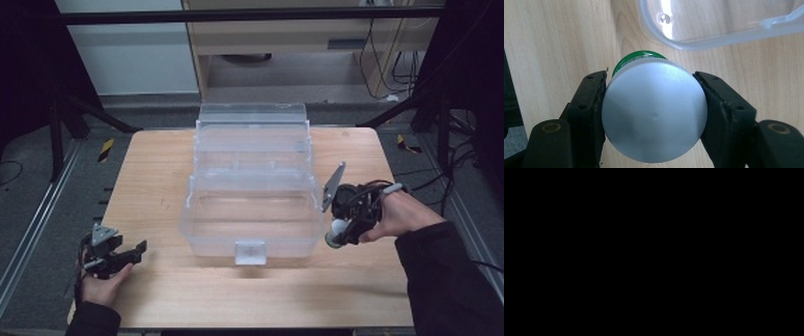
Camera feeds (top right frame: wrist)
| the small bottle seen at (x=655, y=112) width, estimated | 40 mm. |
